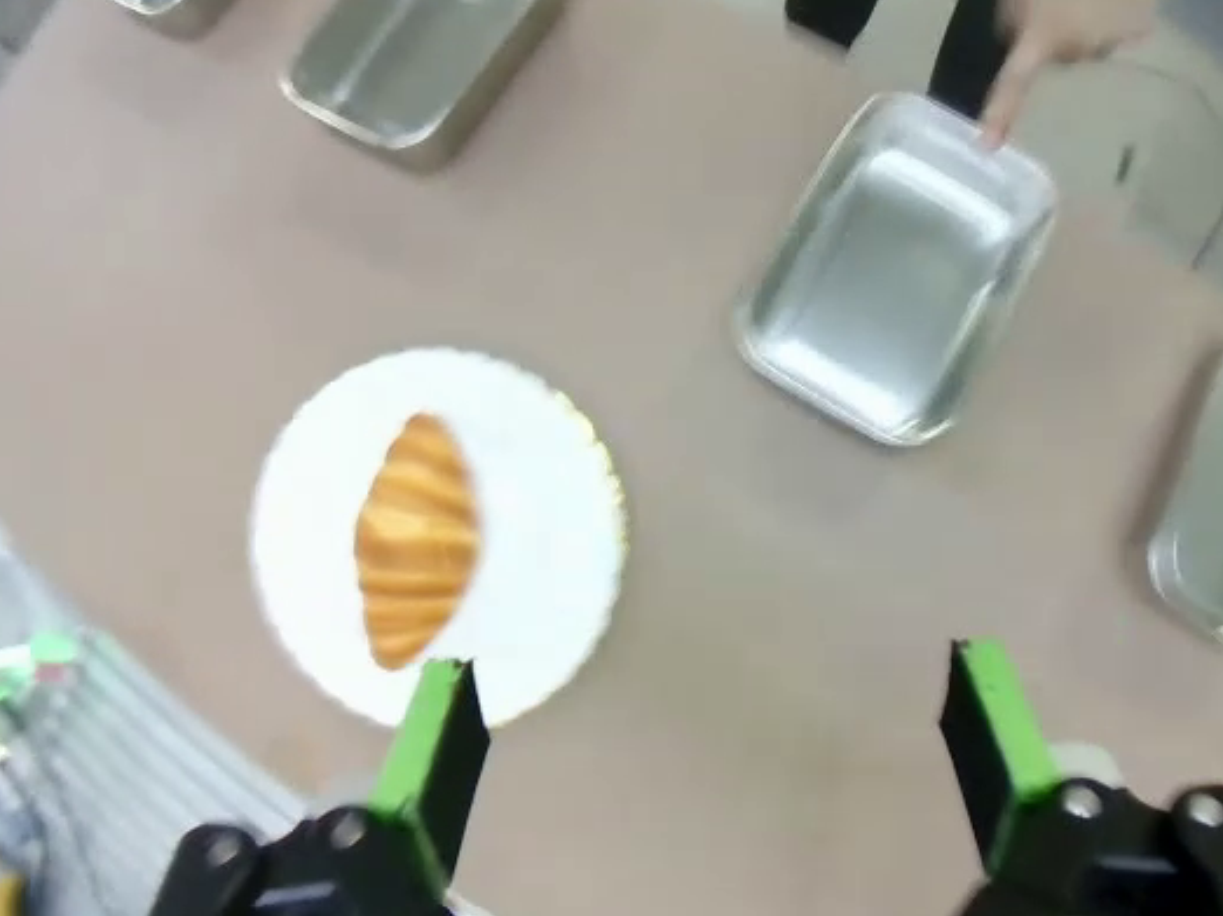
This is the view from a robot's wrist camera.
[request] How long does the croissant measure from end to end in centimeters?
[reply] I make the croissant about 12.1 cm.
[request] Estimate the croissant's real width, not how big it looks in the image. I need it in centimeters.
[reply] Maybe 7.0 cm.
[request] What distance is there between the round white plate at pixel [530, 619] and the croissant at pixel [415, 525] in centimeters?
[reply] 8.4 cm
